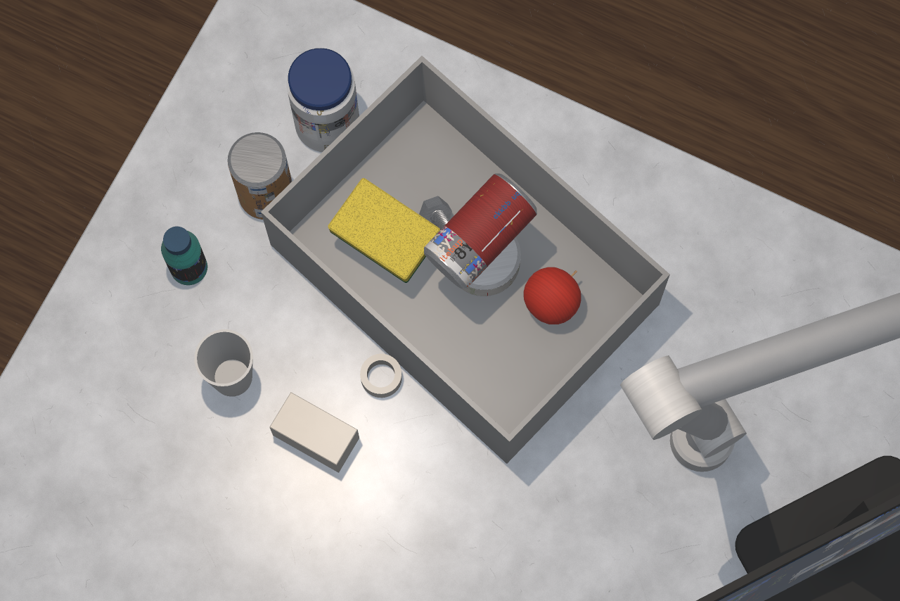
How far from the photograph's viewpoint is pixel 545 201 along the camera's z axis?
90.92 inches

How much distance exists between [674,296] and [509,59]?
3.106 feet

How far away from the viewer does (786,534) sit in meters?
2.214

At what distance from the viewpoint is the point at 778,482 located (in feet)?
7.352

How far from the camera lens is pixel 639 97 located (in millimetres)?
3135

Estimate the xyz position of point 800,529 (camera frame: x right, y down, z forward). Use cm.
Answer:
(39.3, 25.7, 221.6)

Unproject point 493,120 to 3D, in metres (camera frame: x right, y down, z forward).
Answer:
(0.049, -0.203, 2.236)

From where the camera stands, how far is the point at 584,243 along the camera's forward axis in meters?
2.317

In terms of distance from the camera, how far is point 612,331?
7.109 ft

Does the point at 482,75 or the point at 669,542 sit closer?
the point at 669,542

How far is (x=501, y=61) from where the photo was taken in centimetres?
315.3

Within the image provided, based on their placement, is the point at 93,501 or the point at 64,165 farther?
the point at 64,165

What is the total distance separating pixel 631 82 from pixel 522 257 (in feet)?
2.962

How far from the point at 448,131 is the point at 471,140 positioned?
1.28 inches

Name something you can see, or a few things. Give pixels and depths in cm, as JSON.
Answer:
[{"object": "bottle", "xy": [183, 256], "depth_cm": 222.6}, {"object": "box", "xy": [314, 432], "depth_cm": 221.2}]

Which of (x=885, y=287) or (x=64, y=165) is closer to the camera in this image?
(x=885, y=287)

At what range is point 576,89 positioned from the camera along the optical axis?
3.139 m

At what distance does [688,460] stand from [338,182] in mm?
525
